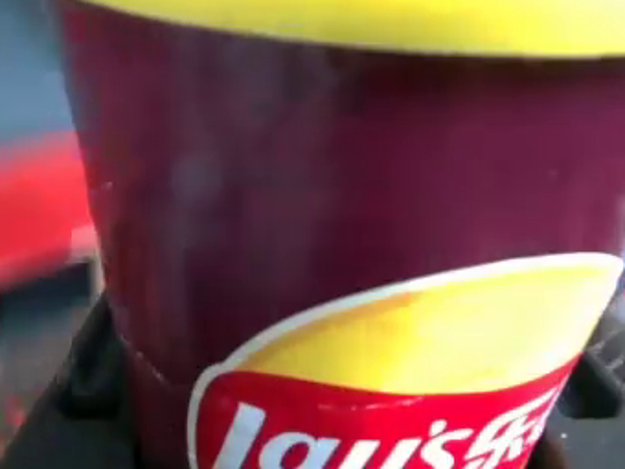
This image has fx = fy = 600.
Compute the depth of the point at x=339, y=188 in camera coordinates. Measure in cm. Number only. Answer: 4.8
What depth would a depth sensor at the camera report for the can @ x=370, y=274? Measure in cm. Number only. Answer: 5.2
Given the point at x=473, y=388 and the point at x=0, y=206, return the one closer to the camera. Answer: point at x=473, y=388
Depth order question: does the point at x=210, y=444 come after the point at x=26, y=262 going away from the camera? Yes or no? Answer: no
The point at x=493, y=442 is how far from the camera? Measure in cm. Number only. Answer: 6.9
